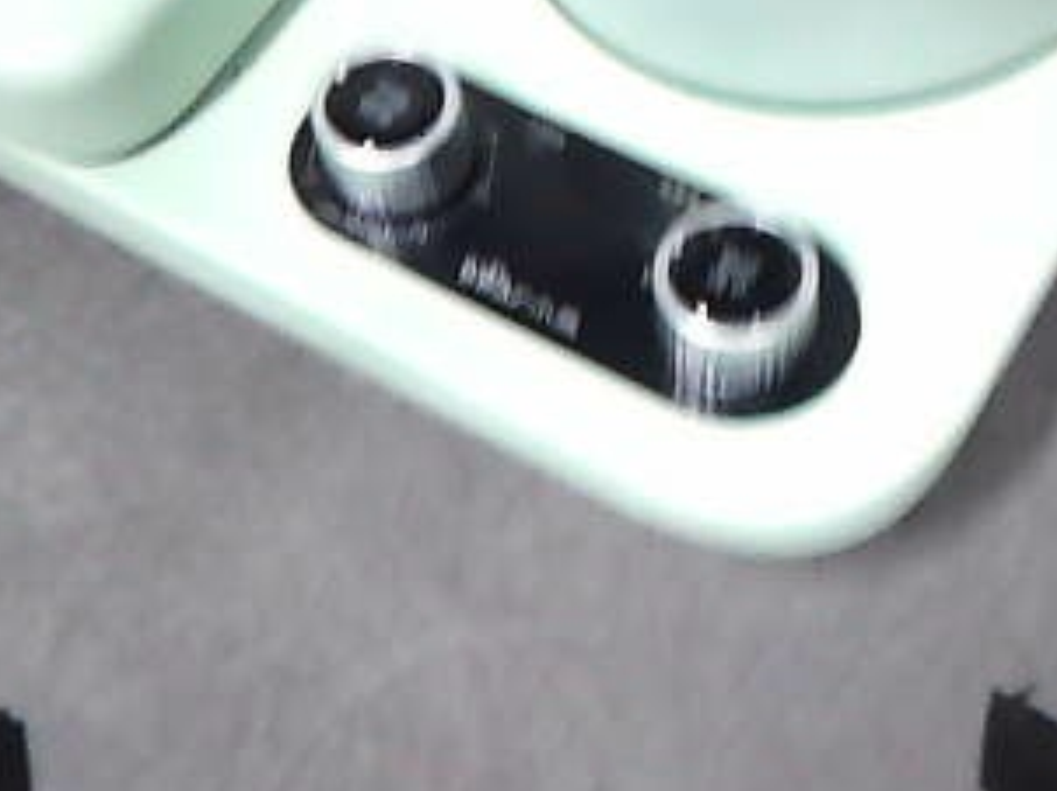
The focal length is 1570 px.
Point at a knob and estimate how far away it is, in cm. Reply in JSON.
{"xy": [736, 278], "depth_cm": 31.4}
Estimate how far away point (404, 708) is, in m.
0.356
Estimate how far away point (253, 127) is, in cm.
36.4
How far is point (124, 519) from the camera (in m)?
0.384
